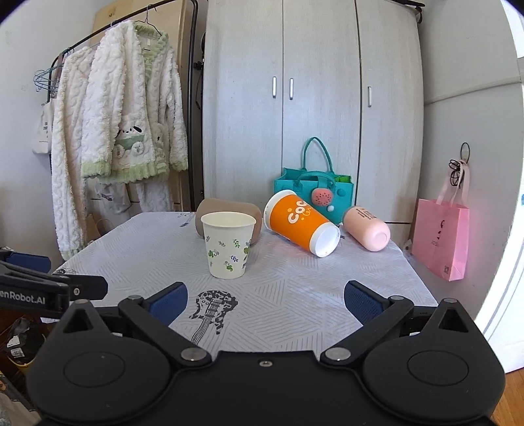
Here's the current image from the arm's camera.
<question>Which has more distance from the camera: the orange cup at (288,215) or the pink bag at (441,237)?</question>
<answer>the pink bag</answer>
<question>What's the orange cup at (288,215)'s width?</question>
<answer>2.7 in</answer>
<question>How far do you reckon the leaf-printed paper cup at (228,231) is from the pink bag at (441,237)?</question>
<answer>33.4 in</answer>
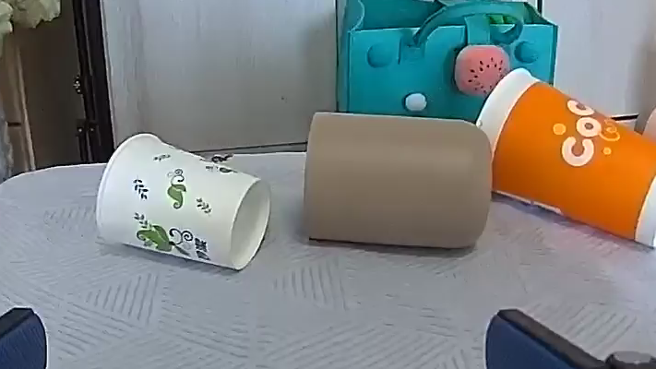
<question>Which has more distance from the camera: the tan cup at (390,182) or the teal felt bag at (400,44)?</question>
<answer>the teal felt bag</answer>
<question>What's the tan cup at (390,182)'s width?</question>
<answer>2.9 in</answer>
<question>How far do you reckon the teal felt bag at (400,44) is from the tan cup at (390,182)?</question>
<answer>20.1 in</answer>
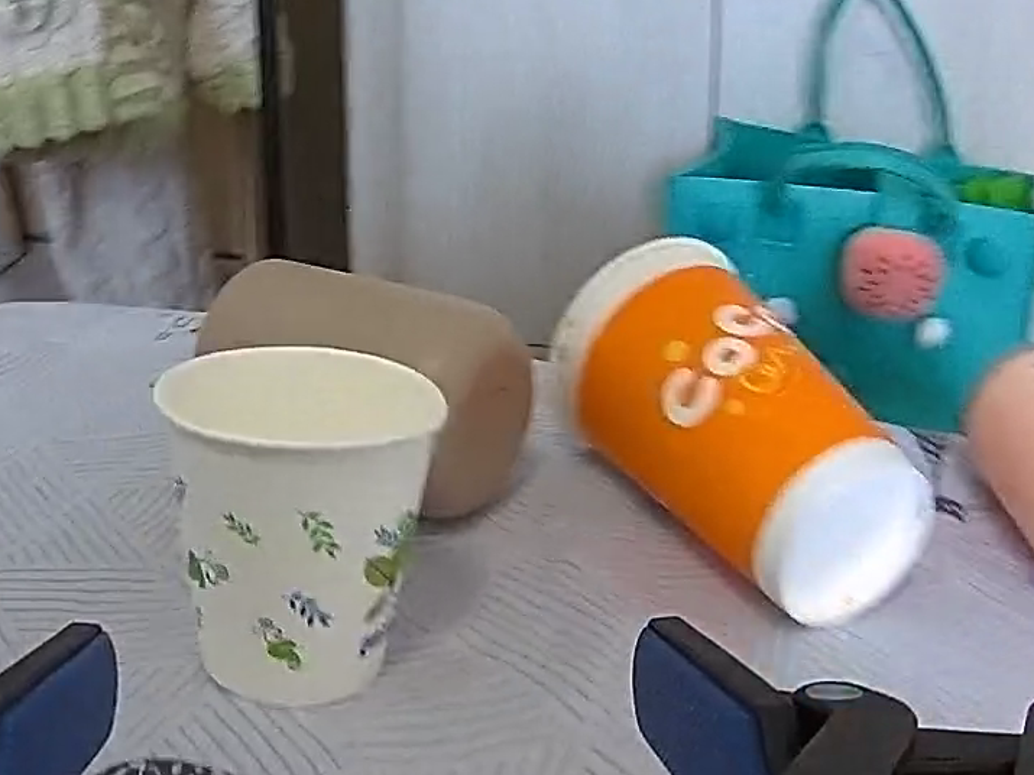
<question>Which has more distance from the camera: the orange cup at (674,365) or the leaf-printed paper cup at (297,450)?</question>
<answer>the orange cup</answer>
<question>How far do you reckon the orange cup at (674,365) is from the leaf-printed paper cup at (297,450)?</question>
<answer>6.1 in</answer>
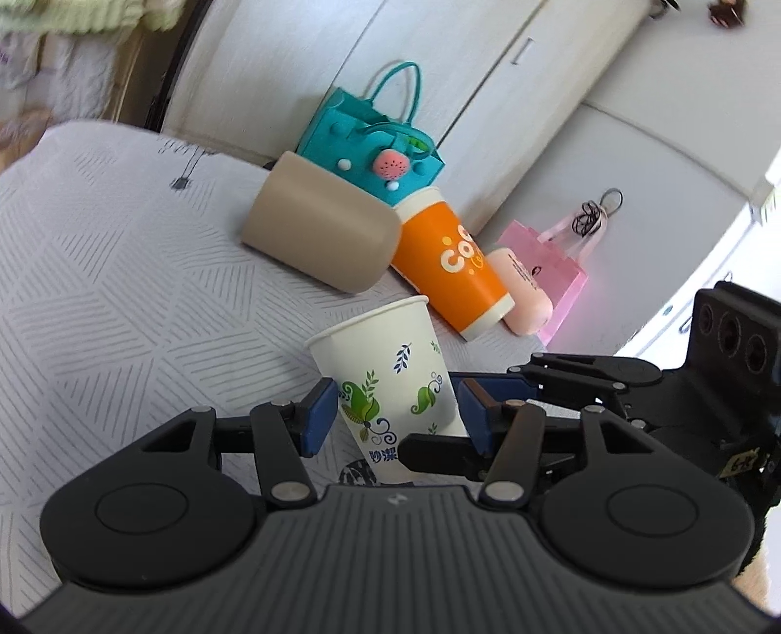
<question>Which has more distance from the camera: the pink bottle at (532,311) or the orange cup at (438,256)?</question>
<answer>the pink bottle</answer>
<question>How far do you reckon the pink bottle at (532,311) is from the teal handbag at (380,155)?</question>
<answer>18.4 in</answer>
